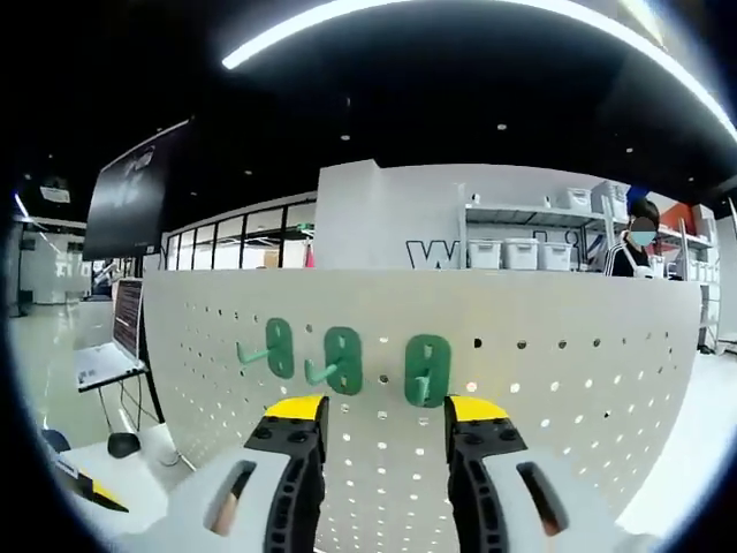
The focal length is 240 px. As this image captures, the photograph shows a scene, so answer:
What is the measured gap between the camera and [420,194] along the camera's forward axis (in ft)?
8.631

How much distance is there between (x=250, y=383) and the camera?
17.3 centimetres

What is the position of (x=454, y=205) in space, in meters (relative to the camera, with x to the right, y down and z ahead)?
(0.795, -0.859, 2.512)

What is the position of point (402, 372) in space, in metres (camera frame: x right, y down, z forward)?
(0.012, 0.051, 0.134)

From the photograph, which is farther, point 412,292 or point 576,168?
point 576,168

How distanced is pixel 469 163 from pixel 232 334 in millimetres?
2993

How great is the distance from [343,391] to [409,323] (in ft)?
0.207

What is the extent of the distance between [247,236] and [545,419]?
15.653 ft

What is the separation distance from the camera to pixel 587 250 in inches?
81.10

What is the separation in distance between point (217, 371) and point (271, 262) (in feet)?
13.200

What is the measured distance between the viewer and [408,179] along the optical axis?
105.55 inches

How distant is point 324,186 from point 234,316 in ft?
9.720

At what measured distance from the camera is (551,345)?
109 mm

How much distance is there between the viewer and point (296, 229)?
357.7 centimetres

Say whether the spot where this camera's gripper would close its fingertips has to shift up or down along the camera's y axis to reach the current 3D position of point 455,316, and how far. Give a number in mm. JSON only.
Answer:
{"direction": "up", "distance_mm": 38}

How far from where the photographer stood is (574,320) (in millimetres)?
104

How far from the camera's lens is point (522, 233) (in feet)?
7.491

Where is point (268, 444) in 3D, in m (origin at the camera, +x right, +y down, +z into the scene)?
(-0.037, 0.052, 0.060)

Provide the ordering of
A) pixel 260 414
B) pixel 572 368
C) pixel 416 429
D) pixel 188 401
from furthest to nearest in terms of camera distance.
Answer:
1. pixel 188 401
2. pixel 260 414
3. pixel 416 429
4. pixel 572 368

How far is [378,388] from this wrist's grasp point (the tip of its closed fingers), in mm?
19

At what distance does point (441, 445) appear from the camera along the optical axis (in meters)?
0.126

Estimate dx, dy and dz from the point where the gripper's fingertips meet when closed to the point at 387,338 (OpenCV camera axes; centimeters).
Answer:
(-0.8, -2.4, 0.9)

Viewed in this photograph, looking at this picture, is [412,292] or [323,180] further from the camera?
[323,180]

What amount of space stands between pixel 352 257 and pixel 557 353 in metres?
2.612

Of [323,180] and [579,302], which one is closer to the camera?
[579,302]

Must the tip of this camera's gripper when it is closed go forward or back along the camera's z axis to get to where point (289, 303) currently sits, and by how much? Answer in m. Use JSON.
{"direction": "forward", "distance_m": 0.030}

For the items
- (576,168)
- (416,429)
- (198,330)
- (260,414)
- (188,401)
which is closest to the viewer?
(416,429)
